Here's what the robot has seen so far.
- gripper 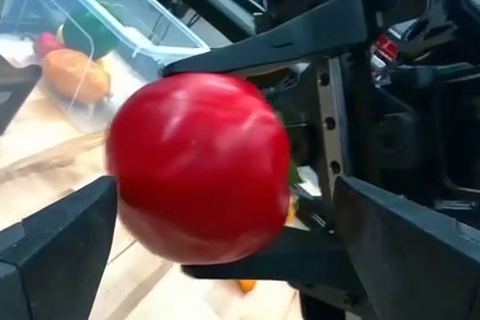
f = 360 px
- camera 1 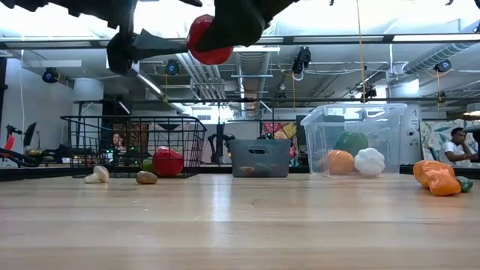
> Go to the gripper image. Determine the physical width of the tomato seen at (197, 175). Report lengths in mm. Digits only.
56
